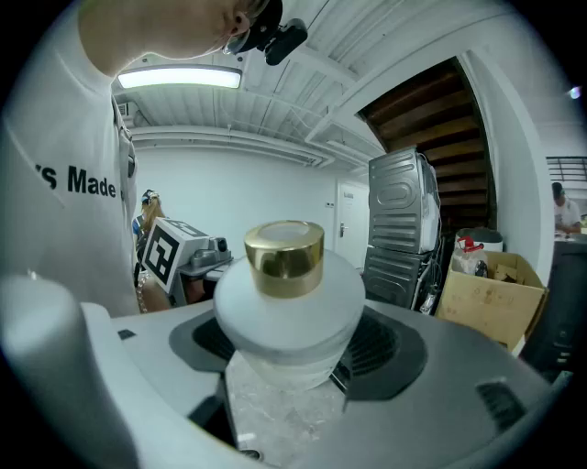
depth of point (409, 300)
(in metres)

0.82 m

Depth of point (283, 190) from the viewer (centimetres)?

240 cm

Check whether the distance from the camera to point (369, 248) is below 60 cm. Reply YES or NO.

NO

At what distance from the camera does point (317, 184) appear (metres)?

2.67 m

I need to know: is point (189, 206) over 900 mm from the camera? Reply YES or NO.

YES

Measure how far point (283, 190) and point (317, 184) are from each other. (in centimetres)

74 cm

